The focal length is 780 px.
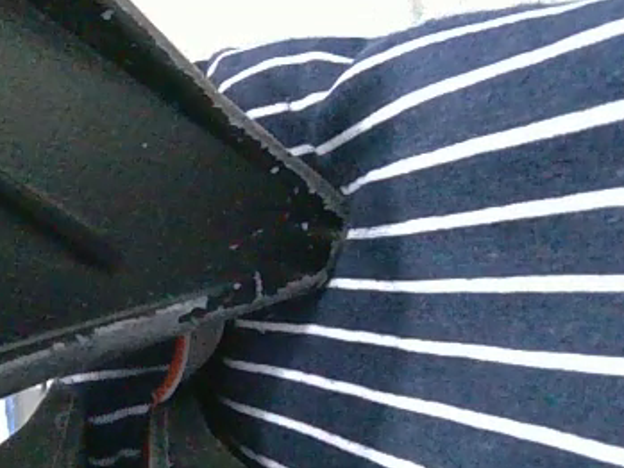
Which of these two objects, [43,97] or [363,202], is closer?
[43,97]

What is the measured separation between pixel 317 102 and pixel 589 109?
43mm

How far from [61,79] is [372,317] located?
0.051 meters

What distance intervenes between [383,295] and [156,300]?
31mm

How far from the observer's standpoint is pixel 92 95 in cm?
8.5

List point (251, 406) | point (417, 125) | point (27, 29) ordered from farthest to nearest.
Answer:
point (251, 406), point (417, 125), point (27, 29)

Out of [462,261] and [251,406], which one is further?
[251,406]

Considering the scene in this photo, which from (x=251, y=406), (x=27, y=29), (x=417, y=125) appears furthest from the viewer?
(x=251, y=406)

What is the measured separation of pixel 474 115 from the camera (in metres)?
0.095

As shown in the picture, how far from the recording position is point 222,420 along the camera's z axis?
12.5 cm

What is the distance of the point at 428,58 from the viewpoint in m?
0.100

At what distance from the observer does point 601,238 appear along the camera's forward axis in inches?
3.35

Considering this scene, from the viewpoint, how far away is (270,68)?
128 mm

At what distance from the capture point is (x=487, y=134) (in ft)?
0.306

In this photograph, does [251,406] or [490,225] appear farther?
[251,406]

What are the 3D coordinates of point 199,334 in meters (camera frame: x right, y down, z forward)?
(-0.018, 0.016, 0.122)

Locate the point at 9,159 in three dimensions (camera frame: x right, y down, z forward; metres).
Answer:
(-0.032, -0.008, 0.080)

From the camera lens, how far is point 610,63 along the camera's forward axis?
8.4 centimetres

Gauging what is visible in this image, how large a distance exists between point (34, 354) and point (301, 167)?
4.2 centimetres

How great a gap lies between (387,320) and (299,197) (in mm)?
20

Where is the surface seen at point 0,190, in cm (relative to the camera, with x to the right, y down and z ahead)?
(-3.3, -0.5, 7.8)

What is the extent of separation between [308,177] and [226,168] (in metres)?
0.012

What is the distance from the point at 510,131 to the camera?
3.59 inches
